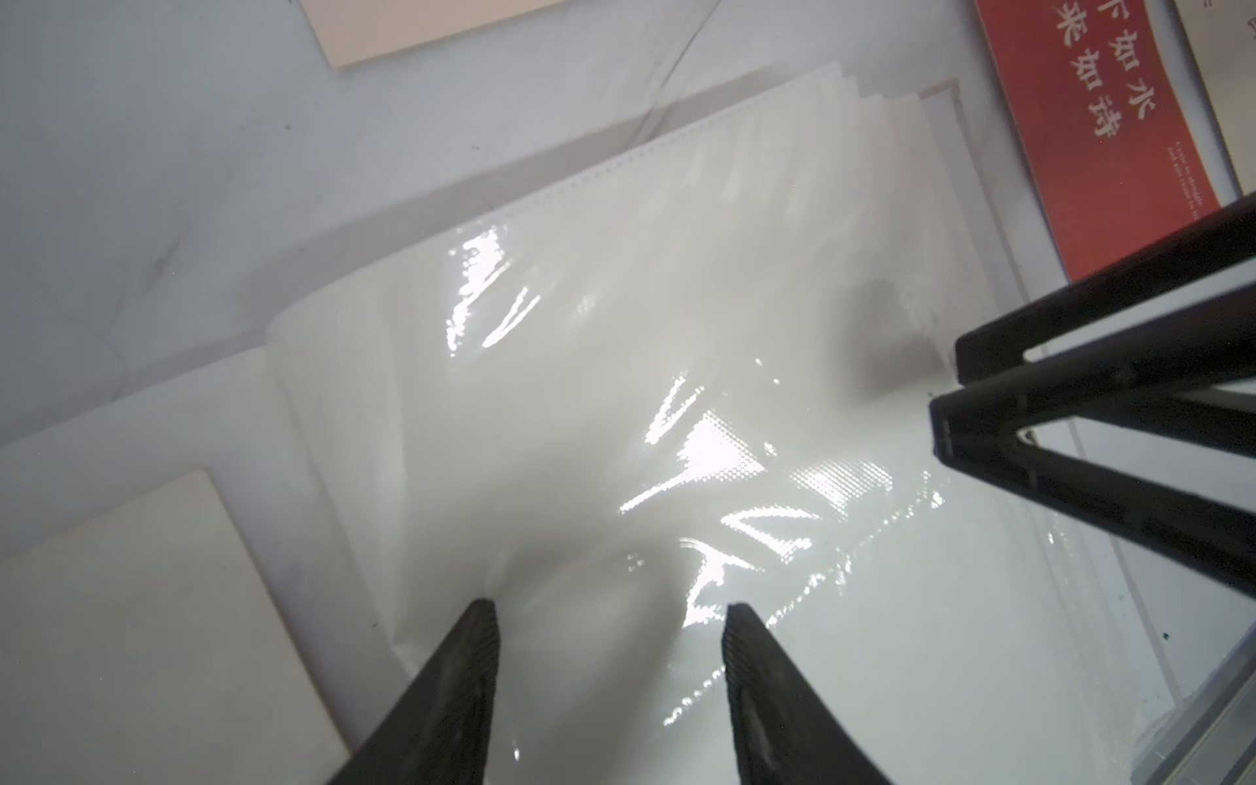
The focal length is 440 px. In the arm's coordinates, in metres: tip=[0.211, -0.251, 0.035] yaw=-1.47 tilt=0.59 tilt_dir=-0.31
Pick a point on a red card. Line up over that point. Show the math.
Red card: pixel (1101, 123)
Where the gripper would land: (604, 598)
Gap right in the picture ≈ 0.208 m
Gap up in the picture ≈ 0.153 m
Picture right, in the arm's axes = (cos(yaw), sin(yaw)) = (cos(-1.47), sin(-1.47)) = (0.101, -0.995)
Picture up, in the arm's axes = (-sin(yaw), cos(yaw)) = (0.995, 0.101)
Move = gap right · picture right + gap up · picture up = 0.208 · (0.101, -0.995) + 0.153 · (0.995, 0.101) = (0.173, -0.192) m
New position = tip + move = (0.211, -0.251) + (0.173, -0.192) = (0.384, -0.443) m
Distance to move = √(0.173² + (-0.192)²) = 0.258 m
Lined up already (within 0.02 m)? 0.258 ≥ 0.02, so no
